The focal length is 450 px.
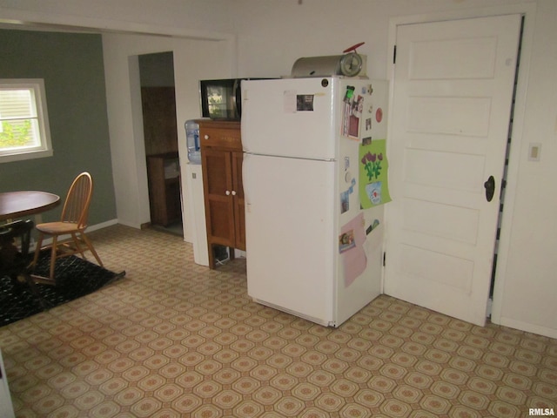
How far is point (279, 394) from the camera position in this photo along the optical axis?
249 centimetres

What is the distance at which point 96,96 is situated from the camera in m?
5.28

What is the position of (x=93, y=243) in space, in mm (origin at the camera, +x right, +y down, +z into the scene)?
(-2085, 388, 5023)

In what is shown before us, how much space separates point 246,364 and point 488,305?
1769 millimetres

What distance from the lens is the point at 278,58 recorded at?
3.92 m

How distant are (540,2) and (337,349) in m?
2.44

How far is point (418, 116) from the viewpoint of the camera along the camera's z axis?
3205mm

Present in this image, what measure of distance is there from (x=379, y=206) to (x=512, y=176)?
945 millimetres

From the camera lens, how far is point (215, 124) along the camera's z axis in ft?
12.5

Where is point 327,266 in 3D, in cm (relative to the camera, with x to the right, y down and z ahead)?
(33, 39, 301)

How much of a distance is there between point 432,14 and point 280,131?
1286 mm

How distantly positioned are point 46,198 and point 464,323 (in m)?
3.48

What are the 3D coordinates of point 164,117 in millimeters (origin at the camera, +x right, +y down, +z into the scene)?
(-1450, -1152, 5645)

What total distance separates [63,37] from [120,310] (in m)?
3.18

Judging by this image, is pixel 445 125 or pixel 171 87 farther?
pixel 171 87

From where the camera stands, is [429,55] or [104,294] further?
[104,294]

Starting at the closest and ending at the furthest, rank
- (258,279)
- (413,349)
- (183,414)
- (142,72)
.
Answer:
(183,414) < (413,349) < (258,279) < (142,72)

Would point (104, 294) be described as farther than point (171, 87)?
No

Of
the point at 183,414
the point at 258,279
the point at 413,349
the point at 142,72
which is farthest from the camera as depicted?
the point at 142,72

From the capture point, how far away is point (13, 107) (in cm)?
463

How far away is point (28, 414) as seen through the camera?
2381 mm

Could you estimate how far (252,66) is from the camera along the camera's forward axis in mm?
4113

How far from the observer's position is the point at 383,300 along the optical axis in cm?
358
